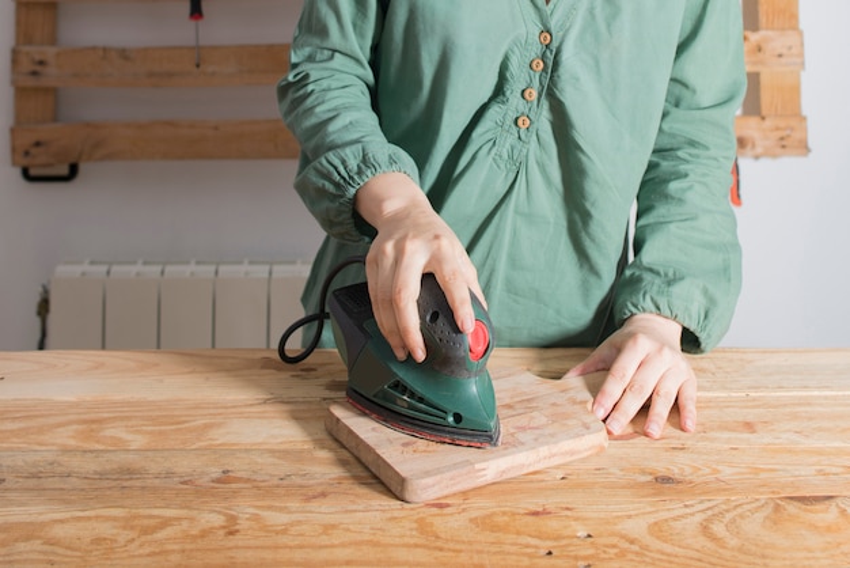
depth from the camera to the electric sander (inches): 43.5
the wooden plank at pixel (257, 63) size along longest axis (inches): 50.8
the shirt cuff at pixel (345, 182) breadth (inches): 3.7
